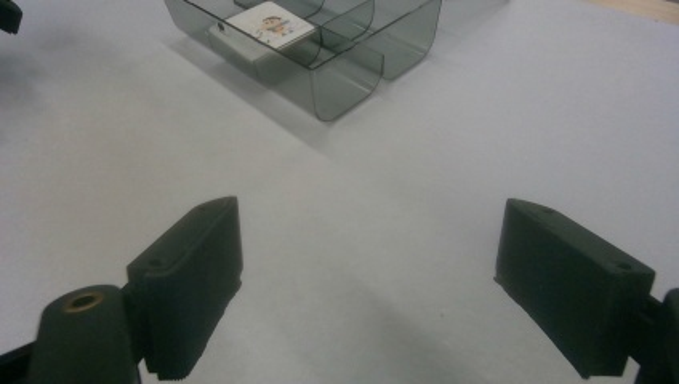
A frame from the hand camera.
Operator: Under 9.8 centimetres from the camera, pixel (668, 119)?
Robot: no
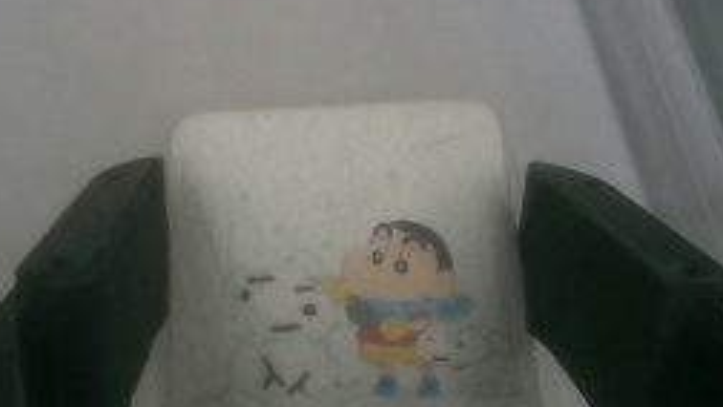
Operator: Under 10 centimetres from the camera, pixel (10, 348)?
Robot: yes
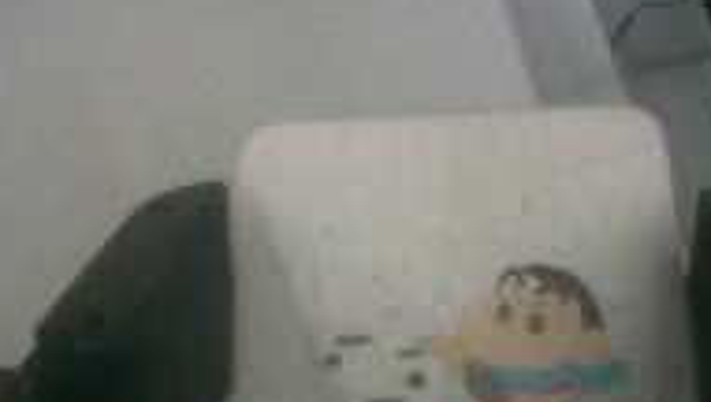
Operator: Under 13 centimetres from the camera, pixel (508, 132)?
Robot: yes
